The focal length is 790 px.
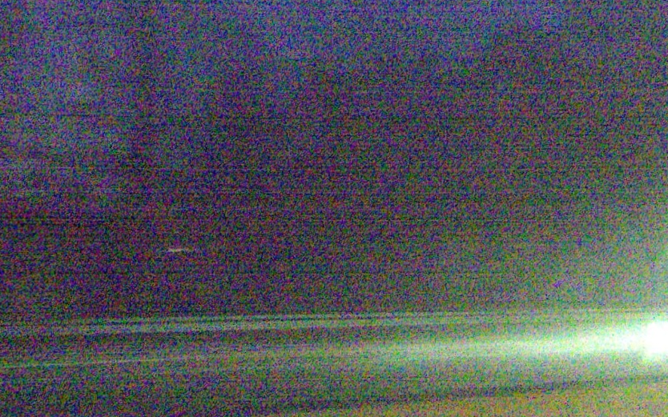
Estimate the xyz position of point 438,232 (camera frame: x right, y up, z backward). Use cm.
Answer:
(591, -129, -4395)

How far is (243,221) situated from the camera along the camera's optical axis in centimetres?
3599

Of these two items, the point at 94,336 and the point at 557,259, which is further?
the point at 557,259

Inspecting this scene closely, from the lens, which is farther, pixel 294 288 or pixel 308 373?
pixel 294 288

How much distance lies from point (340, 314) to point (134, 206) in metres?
12.2

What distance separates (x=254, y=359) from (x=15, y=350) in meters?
12.1

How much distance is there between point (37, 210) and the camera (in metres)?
34.3

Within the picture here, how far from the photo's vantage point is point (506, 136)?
44609mm

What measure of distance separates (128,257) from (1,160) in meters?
7.56

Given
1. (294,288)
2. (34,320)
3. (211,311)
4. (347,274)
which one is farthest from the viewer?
(347,274)

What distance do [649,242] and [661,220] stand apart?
5.37 feet

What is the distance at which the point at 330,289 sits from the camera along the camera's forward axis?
36.9 metres

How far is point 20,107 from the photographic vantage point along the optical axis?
37.6m

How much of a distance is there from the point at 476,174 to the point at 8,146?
77.8 feet

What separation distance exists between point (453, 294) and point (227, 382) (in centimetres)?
2631

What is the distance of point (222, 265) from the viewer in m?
35.9

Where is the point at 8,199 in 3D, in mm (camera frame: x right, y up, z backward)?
(-13491, 288, -34529)

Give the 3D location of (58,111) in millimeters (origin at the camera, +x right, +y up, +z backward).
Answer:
(-13136, 4418, -39856)

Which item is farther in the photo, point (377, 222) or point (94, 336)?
point (377, 222)

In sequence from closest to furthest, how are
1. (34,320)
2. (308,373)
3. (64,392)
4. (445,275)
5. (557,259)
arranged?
1. (64,392)
2. (308,373)
3. (34,320)
4. (445,275)
5. (557,259)

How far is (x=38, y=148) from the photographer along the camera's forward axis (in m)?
37.3

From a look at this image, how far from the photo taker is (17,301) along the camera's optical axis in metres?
30.3

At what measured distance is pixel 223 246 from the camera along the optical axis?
36458 millimetres
